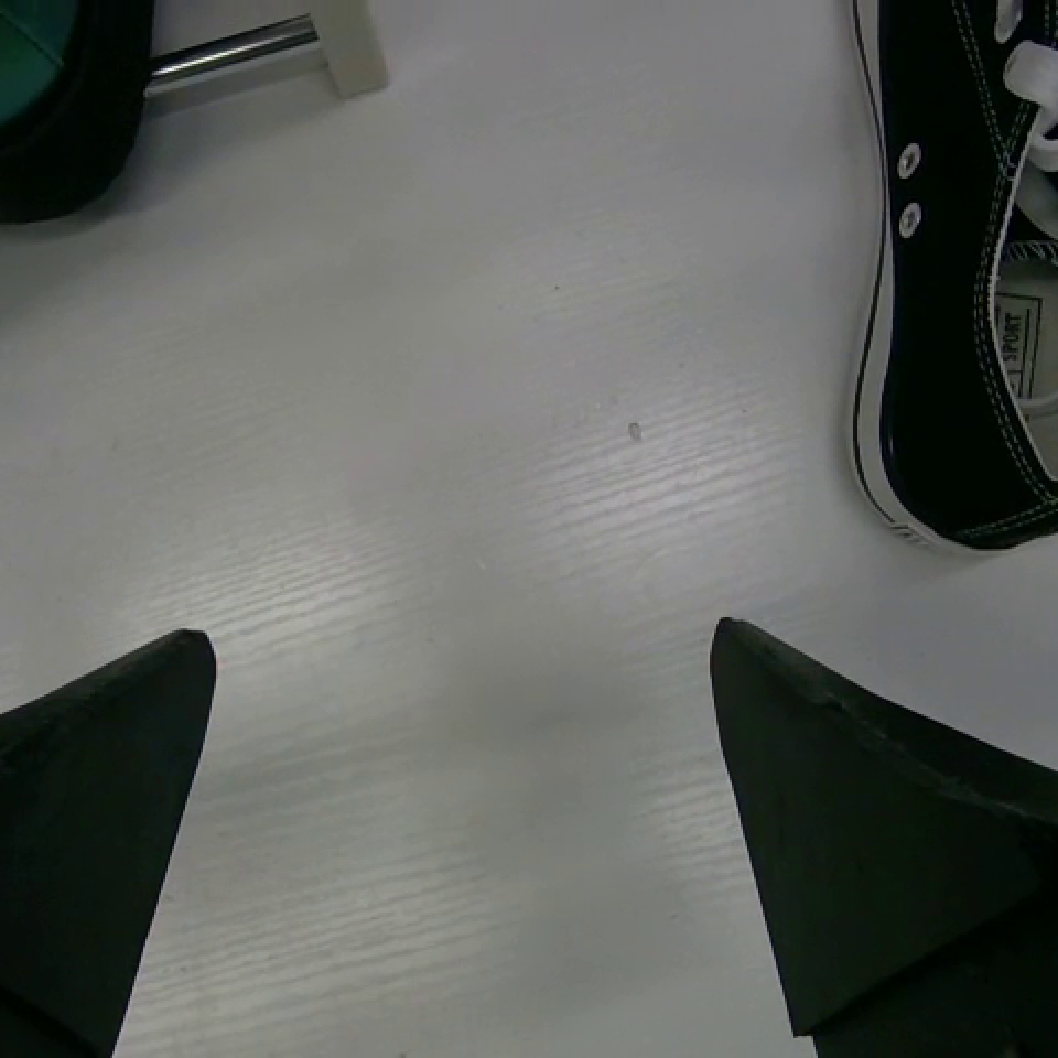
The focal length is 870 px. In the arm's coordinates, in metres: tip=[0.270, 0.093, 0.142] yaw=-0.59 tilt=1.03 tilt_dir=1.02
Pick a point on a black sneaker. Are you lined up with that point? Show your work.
Black sneaker: at (1017, 111)
Where the gripper would land if it went straight down: (505, 657)
Error right in the picture ~ 0.122 m
Error up in the picture ~ 0.116 m
Picture right, in the arm's axes = (cos(yaw), sin(yaw)) = (cos(-0.59), sin(-0.59)) = (0.831, -0.556)
Picture up, in the arm's axes = (-sin(yaw), cos(yaw)) = (0.556, 0.831)
Move = error right * picture right + error up * picture up = 0.122 * (0.831, -0.556) + 0.116 * (0.556, 0.831) = (0.166, 0.029) m
Target = tip + move = (0.270, 0.093) + (0.166, 0.029) = (0.436, 0.122) m
Length of the move = sqrt(0.166**2 + 0.029**2) = 0.169 m
Lined up (within 0.02 m)? 0.169 >= 0.02, so no
